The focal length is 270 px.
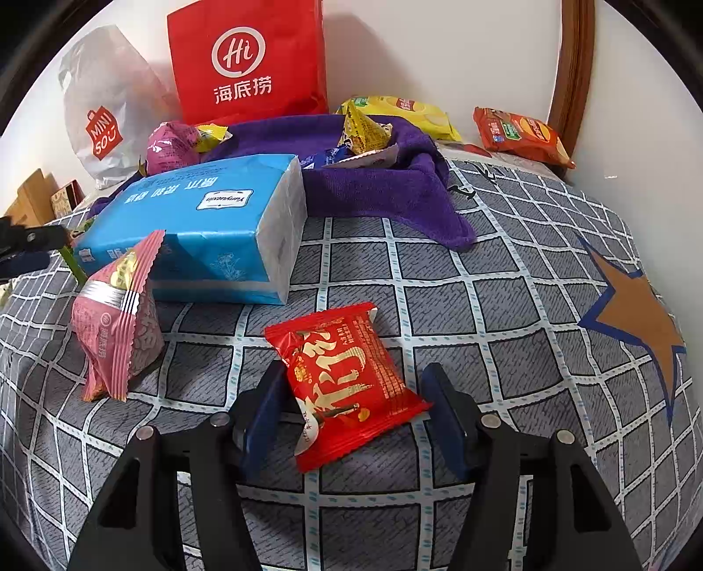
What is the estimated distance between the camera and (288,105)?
300 mm

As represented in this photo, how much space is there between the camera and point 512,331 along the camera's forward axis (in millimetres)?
131

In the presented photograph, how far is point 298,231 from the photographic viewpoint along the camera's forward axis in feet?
0.554

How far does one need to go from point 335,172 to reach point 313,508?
188 mm

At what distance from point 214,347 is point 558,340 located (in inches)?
7.55

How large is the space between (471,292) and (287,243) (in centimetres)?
10.9

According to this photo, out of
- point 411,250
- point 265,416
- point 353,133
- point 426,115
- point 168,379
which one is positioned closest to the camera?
point 265,416

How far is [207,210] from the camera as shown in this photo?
108 millimetres

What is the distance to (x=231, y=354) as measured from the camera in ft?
0.403

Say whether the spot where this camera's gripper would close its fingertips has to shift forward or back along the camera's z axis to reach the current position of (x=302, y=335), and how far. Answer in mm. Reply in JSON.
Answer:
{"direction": "back", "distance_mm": 19}

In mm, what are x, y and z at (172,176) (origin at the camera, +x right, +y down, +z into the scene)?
(-124, -82, 136)

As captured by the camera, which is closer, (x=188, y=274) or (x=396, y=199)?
(x=188, y=274)

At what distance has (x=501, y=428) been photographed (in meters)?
0.068

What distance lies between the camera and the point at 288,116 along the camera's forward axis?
11.85 inches

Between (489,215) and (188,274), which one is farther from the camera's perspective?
(489,215)

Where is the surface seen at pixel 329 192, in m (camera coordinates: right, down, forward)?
(-0.020, -0.075, 0.180)

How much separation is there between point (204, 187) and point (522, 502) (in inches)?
8.67

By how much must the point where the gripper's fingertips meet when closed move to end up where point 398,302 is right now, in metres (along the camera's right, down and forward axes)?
(0.021, -0.035, 0.017)

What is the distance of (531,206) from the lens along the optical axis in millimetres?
224

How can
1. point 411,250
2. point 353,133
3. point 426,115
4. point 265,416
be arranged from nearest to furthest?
point 265,416 → point 411,250 → point 353,133 → point 426,115

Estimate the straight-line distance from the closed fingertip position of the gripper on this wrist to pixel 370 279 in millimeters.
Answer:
55

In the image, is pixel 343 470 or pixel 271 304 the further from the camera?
pixel 271 304

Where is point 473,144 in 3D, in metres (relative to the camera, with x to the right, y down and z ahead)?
(0.191, -0.254, 0.362)

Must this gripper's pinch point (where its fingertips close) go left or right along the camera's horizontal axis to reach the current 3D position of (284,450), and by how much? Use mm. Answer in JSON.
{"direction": "left", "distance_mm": 30}

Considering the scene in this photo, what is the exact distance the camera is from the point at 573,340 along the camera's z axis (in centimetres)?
12.5

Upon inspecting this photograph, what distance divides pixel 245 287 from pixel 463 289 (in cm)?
12.1

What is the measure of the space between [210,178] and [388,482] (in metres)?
0.173
